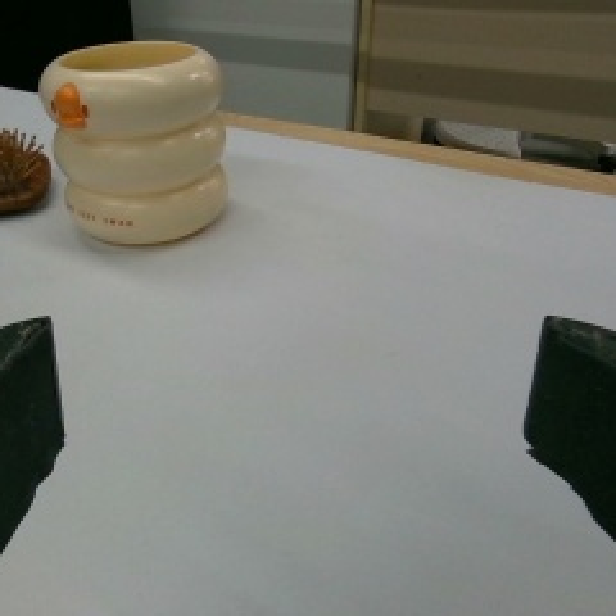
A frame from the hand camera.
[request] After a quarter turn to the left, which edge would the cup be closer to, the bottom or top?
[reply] Bottom.
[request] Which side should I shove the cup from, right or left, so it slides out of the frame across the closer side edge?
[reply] Right.
